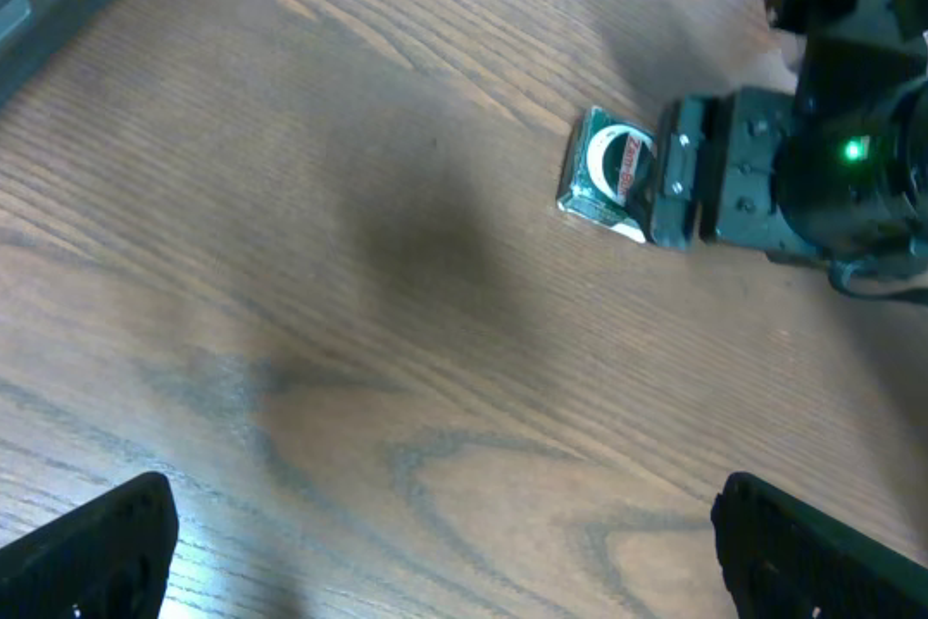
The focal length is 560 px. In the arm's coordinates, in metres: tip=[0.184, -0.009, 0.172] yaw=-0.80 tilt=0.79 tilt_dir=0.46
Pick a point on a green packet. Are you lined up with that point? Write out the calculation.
Green packet: at (611, 152)
Going straight down, the gripper lands at: (323, 484)
Gap right in the image: about 0.144 m
Gap up in the image: about 0.180 m
Image right, in the arm's axes = (cos(yaw), sin(yaw)) = (cos(-0.80), sin(-0.80)) = (0.697, -0.717)
Image up, in the arm's axes = (-sin(yaw), cos(yaw)) = (0.717, 0.697)
Move = gap right * image right + gap up * image up = 0.144 * (0.697, -0.717) + 0.180 * (0.717, 0.697) = (0.229, 0.022) m
Goal = tip + move = (0.184, -0.009) + (0.229, 0.022) = (0.413, 0.013) m
Distance to move = sqrt(0.229^2 + 0.022^2) = 0.230 m
Lined up (within 0.02 m)? 0.230 >= 0.02, so no
